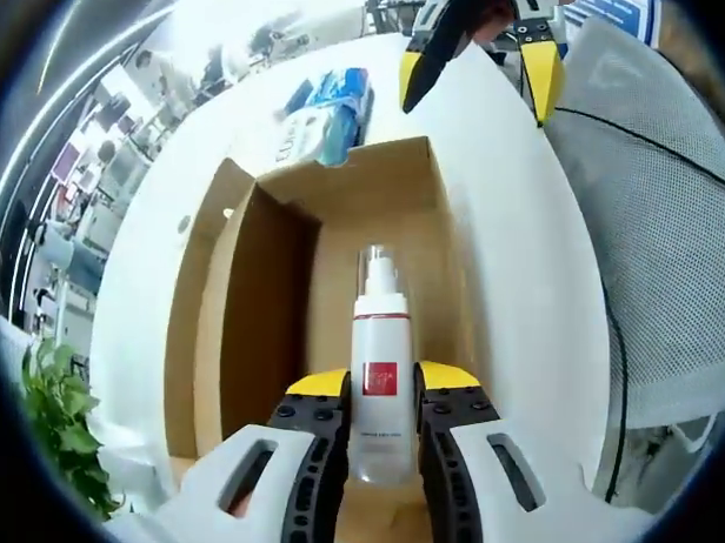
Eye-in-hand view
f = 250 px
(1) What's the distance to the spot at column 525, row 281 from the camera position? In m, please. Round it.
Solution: 0.19 m or so.
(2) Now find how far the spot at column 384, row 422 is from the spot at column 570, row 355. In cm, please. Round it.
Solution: Around 18 cm.
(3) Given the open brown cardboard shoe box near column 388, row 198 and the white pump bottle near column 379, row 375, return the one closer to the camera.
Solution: the white pump bottle
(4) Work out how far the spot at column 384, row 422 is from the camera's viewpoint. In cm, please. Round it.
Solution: Roughly 9 cm.
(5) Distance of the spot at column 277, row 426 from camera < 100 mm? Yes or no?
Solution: yes
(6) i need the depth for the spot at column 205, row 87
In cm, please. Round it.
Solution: I'd estimate 206 cm.
